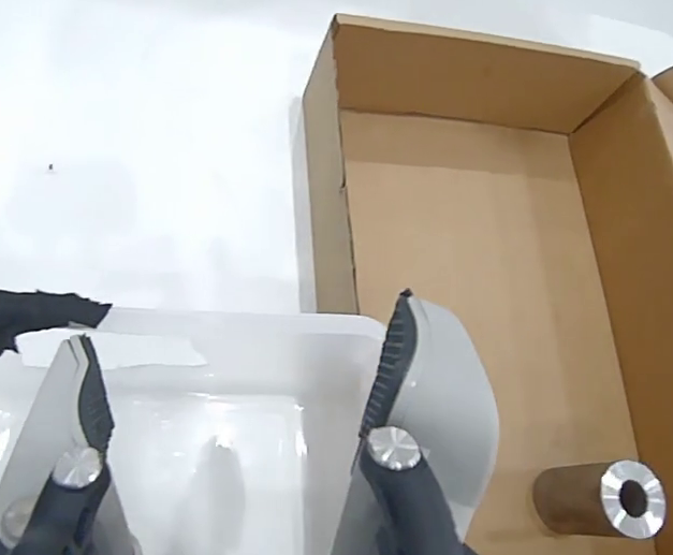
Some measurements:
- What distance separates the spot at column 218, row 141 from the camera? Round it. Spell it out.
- Thirty-three centimetres
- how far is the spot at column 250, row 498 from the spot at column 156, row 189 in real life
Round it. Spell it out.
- Nineteen centimetres
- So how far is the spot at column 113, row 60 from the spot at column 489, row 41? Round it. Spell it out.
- Twenty-three centimetres
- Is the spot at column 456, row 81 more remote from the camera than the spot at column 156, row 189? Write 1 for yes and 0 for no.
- 1
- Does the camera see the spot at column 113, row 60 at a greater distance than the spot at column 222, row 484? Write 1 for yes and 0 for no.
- 1
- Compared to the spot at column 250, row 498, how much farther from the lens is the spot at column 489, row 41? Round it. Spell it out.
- Eight centimetres
